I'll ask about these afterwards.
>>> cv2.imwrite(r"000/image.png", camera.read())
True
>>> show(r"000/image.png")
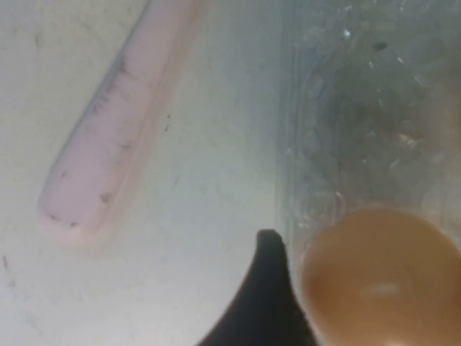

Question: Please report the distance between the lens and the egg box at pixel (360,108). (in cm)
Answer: Approx. 14.4 cm

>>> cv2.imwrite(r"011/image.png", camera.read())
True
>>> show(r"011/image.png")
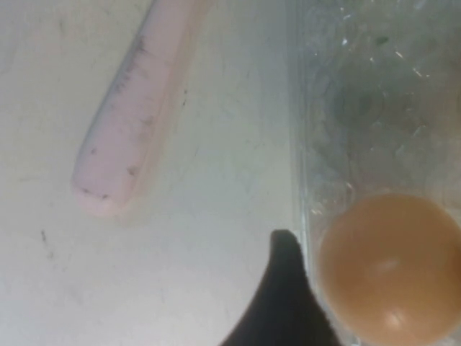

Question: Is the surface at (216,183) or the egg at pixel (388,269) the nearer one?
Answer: The egg at pixel (388,269)

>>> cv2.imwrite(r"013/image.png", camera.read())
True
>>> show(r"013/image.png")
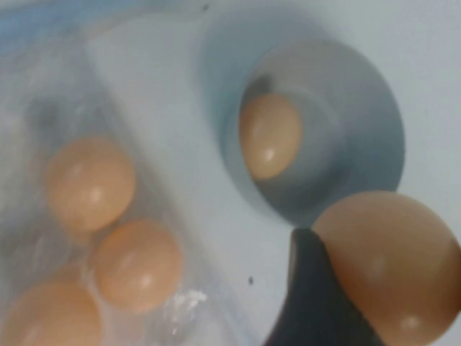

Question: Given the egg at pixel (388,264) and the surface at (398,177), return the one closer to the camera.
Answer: The egg at pixel (388,264)

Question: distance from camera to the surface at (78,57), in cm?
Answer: Approx. 26.1 cm

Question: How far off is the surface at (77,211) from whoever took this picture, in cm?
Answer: Approx. 20.6 cm

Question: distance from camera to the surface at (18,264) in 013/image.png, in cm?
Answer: Approx. 22.2 cm

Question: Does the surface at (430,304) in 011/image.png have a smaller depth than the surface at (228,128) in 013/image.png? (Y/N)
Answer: Y

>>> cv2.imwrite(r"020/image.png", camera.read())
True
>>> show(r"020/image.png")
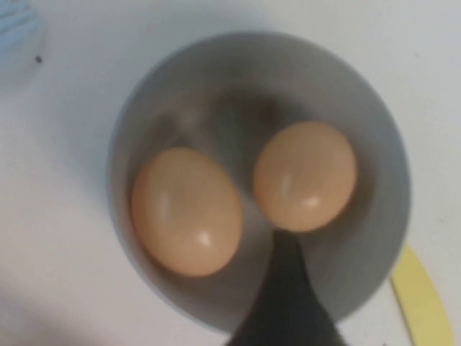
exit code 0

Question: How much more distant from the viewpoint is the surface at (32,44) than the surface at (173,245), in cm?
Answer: Approx. 4.1 cm

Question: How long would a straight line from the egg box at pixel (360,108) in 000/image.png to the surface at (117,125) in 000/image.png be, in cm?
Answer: Approx. 8.0 cm

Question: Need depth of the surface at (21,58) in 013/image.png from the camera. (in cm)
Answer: Approx. 24.9 cm

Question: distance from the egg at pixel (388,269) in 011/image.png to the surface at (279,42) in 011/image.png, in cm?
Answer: Approx. 8.5 cm

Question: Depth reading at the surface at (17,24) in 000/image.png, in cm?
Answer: Approx. 14.3 cm

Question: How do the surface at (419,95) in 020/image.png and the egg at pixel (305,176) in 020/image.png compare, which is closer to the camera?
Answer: The egg at pixel (305,176) in 020/image.png

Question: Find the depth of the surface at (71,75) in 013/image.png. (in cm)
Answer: Approx. 25.7 cm

